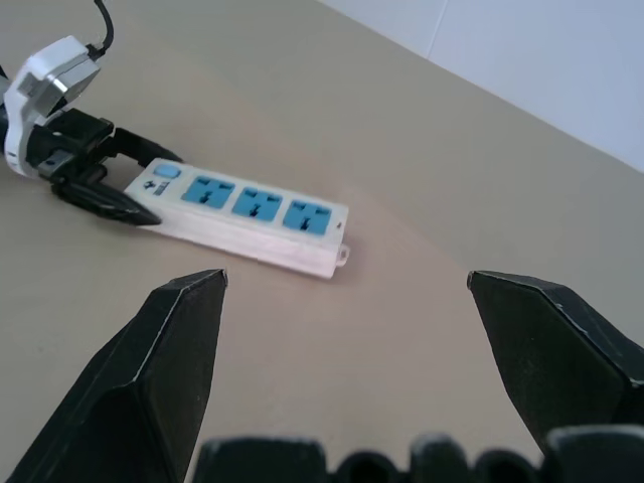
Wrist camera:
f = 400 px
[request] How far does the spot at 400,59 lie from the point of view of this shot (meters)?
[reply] It's about 0.720 m away.
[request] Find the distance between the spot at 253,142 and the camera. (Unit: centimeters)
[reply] Roughly 44.7 cm from the viewpoint.
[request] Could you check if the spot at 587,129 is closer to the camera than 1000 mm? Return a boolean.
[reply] true
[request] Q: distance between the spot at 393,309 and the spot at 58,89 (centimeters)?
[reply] About 29.4 cm.
